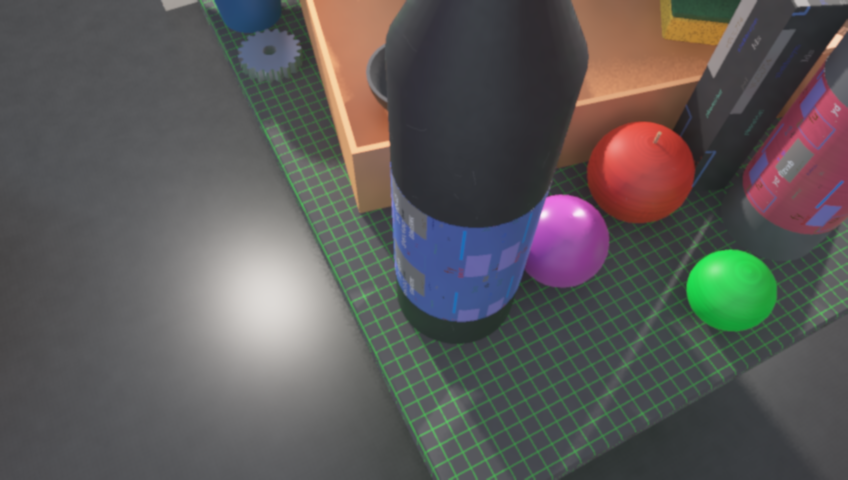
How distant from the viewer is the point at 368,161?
0.450 meters

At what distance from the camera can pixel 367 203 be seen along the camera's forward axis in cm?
49.4

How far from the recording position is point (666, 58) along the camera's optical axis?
596mm

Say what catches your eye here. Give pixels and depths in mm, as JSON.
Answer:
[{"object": "ball", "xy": [731, 290], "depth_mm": 414}]

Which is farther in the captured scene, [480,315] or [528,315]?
[528,315]

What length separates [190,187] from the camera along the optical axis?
4.960 feet

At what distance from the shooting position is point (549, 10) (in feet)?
0.761

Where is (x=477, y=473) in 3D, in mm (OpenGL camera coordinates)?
(34, -150, -400)

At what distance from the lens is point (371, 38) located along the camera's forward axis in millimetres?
604

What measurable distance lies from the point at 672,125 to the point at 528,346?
23.2 centimetres

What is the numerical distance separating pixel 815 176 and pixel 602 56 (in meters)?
0.247

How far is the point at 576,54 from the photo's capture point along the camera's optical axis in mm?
252

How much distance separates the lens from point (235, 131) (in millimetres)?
1605

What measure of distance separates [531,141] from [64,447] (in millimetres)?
1262

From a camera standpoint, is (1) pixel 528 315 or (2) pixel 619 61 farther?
(2) pixel 619 61

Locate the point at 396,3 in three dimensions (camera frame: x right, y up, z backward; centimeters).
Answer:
(-2.8, 23.9, -63.1)

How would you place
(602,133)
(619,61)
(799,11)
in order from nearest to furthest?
1. (799,11)
2. (602,133)
3. (619,61)

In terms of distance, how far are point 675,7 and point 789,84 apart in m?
0.204
